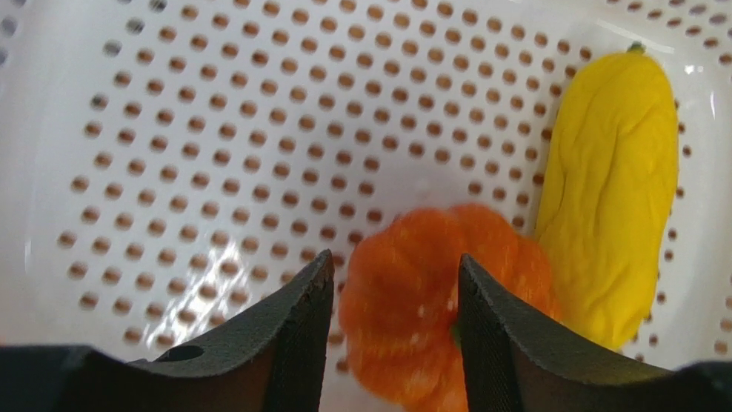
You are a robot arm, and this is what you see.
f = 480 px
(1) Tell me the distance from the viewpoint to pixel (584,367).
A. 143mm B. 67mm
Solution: B
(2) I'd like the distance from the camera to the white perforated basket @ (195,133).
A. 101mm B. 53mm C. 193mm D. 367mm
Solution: C
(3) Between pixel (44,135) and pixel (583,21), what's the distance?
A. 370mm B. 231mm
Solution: B
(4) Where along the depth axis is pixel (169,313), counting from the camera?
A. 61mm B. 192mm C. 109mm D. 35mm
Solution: B
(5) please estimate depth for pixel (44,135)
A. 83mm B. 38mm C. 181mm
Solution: C
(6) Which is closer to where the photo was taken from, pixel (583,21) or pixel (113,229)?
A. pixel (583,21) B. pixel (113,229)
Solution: B
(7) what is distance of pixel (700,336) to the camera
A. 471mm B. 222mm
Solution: B
